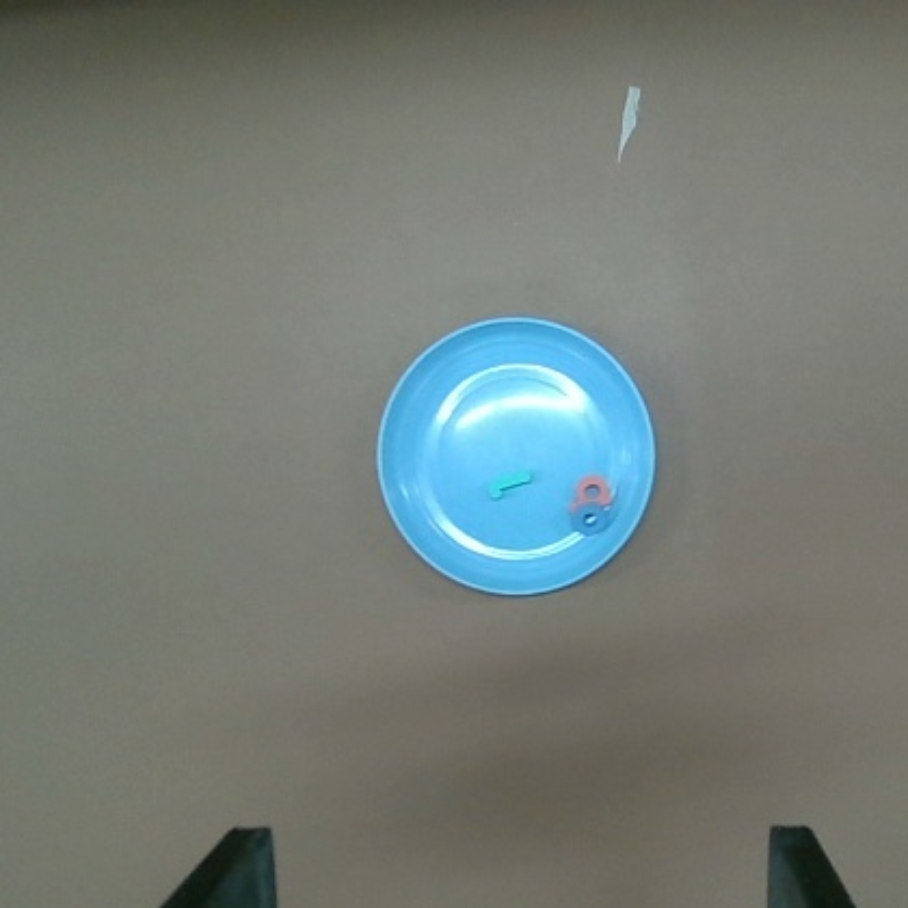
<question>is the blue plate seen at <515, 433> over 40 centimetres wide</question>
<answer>No</answer>
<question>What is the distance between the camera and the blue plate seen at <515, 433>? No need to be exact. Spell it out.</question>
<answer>Sixty-two centimetres</answer>
